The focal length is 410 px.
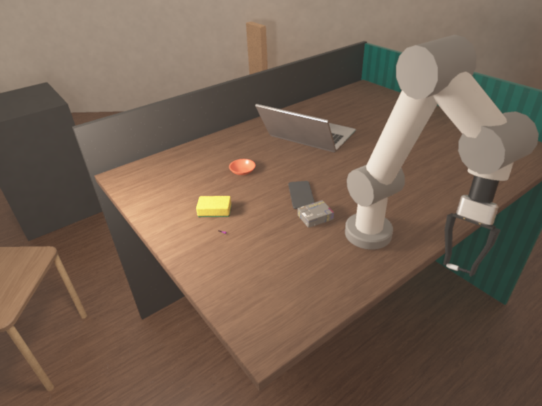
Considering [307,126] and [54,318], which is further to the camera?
[54,318]

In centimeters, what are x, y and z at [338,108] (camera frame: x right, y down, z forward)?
(31.6, -44.3, 192.6)

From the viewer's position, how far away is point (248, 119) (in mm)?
1875

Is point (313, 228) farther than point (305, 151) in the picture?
No

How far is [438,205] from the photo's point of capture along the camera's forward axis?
4.308ft

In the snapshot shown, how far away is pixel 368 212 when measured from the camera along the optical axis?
112.0 centimetres

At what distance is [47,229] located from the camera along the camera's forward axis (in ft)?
8.546

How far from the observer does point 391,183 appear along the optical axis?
1.062 meters

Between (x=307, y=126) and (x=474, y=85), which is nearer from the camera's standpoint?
(x=474, y=85)

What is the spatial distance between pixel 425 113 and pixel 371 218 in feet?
1.165

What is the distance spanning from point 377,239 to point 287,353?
16.54 inches

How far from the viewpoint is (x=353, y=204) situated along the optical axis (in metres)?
1.335

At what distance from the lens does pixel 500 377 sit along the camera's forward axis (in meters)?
1.748

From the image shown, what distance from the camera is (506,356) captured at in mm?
1825

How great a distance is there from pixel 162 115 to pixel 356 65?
1.089 metres

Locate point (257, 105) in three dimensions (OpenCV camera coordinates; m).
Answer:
(-0.053, -0.374, 1.569)

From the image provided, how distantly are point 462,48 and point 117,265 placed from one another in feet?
6.960
